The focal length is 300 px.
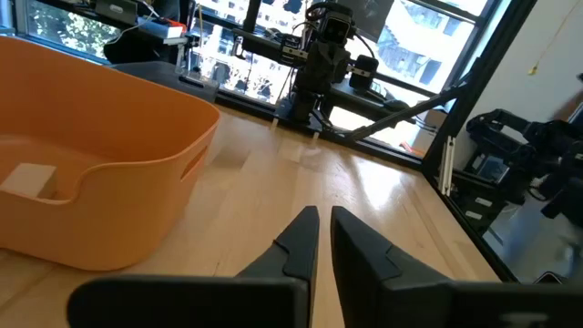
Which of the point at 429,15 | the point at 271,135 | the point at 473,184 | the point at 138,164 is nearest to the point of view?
the point at 138,164

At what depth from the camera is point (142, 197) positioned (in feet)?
0.756

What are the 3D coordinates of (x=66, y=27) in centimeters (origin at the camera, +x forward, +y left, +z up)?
(298.5, 234.1, 142.6)

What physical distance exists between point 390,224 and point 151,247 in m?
0.360

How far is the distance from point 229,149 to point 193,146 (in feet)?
0.938

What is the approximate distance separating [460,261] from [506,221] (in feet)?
1.550

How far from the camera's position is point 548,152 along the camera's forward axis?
2.359ft

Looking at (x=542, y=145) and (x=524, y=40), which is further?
(x=524, y=40)

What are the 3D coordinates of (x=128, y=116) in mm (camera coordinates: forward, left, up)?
(358, 202, 62)

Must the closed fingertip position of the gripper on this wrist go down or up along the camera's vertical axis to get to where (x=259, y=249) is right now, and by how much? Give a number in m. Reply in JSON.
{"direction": "down", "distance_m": 0.077}

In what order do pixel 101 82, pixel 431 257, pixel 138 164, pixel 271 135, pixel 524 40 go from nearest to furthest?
pixel 138 164 → pixel 101 82 → pixel 431 257 → pixel 271 135 → pixel 524 40

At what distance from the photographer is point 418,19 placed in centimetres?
328.7

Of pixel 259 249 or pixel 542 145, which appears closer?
pixel 259 249

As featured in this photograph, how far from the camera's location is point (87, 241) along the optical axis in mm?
235

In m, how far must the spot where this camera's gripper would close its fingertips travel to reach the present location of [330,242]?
0.317

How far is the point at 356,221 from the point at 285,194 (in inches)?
14.85

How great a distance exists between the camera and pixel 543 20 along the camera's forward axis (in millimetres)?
2569

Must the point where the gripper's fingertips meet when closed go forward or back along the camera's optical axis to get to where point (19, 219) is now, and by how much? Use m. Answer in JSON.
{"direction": "forward", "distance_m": 0.114}

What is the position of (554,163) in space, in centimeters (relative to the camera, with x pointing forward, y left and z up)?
(72.7, -64.9, 0.8)

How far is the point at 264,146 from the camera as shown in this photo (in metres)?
0.601

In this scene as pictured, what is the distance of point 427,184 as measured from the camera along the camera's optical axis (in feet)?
2.332

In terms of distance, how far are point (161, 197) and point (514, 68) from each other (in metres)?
3.463

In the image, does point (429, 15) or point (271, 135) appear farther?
point (429, 15)

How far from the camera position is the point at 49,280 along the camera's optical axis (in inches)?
9.47

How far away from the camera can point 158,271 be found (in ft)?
0.917

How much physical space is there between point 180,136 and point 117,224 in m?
0.153

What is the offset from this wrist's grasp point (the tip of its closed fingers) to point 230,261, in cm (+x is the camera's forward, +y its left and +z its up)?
(20.7, 7.8, -8.2)
